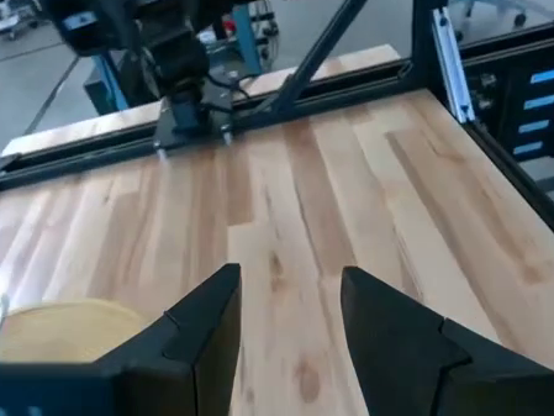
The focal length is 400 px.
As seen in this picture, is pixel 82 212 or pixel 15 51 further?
pixel 15 51

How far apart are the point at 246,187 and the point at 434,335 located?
0.48 meters

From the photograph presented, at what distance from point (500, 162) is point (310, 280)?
0.27m

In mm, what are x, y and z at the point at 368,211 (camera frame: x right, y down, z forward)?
(104, 4, 460)

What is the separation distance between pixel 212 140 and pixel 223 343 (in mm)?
585

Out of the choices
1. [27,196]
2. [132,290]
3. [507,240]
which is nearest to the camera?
[507,240]

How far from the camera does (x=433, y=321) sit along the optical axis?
7.4 cm

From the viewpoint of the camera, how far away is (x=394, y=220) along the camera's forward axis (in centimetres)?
44.3

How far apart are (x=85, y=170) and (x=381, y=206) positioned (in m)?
0.48

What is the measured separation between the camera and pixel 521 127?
68.4cm

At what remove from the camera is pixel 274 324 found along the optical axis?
37.5 cm

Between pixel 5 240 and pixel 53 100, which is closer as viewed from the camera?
pixel 5 240

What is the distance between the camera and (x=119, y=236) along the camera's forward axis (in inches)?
20.19

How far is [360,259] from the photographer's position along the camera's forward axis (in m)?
0.41

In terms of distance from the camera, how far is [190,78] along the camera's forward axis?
57.3 cm

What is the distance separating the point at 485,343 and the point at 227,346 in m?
0.05

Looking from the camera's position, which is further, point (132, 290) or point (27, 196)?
point (27, 196)

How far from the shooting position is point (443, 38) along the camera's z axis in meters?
0.55

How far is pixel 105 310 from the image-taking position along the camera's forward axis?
425 mm

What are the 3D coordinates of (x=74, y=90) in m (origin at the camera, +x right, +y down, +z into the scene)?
(-1.736, -1.005, 3.366)

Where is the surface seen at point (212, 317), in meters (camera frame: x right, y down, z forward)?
(-0.012, 0.020, 0.072)

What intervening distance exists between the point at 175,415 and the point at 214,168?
0.55 meters

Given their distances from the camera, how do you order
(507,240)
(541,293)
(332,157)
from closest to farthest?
(541,293)
(507,240)
(332,157)
